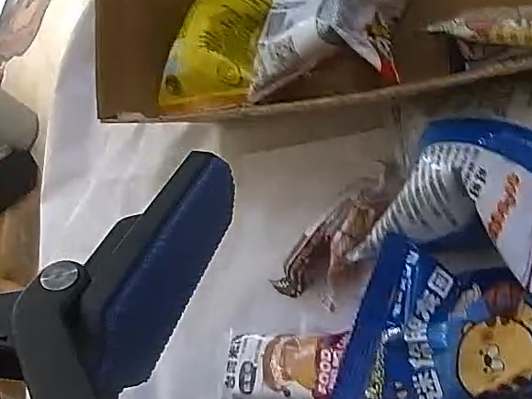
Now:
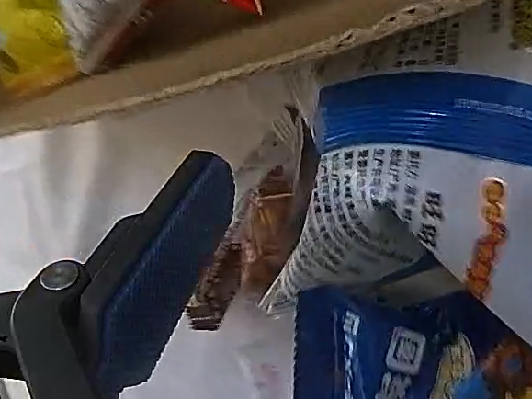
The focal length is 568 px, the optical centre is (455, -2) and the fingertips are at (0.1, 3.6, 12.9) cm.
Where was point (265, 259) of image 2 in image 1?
[350, 239]
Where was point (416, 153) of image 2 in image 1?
[477, 149]
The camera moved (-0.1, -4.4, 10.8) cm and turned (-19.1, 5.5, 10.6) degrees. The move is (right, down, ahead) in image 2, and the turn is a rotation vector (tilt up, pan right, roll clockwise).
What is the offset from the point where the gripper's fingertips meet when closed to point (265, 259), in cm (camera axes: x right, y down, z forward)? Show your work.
Same point in image 1: (350, 239)
Lens distortion: significant, but it mostly cancels in the depth
Corrected for the turn = (350, 239) rotated by (19.1, -5.5, -10.6) degrees = (330, 59)
Parallax in y = 59 - 259 = -200 px
Pixels from centre = 59 - (-2) = 61 px
Depth = (focal length · move down - pixels from centre · move ahead) / parallax = (568 · (-4.4) - 61 · 10.8) / (-200) = (-2499.2 - 658.8) / (-200) = -3158 / (-200) = 15.8 cm
Right of the camera ≈ -6.0 cm
Down from the camera ≈ 8.2 cm
Offset = (right, down, depth) - fingertips = (-6.0, 8.2, 15.8) - (0.1, 3.6, 12.9) = (-6.1, 4.6, 2.9) cm
Between the fingers? no
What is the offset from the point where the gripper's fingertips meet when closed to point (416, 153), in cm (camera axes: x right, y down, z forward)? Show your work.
Same point in image 1: (477, 149)
Lens distortion: small
Corrected for the turn = (477, 149) rotated by (19.1, -5.5, -10.6) degrees = (432, -44)
Parallax in y = -44 - 153 = -197 px
Pixels from centre = -44 - (-2) = -42 px
Depth = (focal length · move down - pixels from centre · move ahead) / parallax = (568 · (-4.4) - (-42) · 10.8) / (-197) = (-2499.2 - (-453.6)) / (-197) = -2045.6 / (-197) = 10.4 cm
Right of the camera = (x - centre x) · depth / focal length = (416 - 455) · 10.4 / 568 = -0.7 cm
Down from the camera = (y - centre y) · depth / focal length = (153 - (-2)) · 10.4 / 568 = 2.8 cm
Offset = (right, down, depth) - fingertips = (-0.7, 2.8, 10.4) - (0.1, 3.6, 12.9) = (-0.8, -0.8, -2.5) cm
Between the fingers? maybe
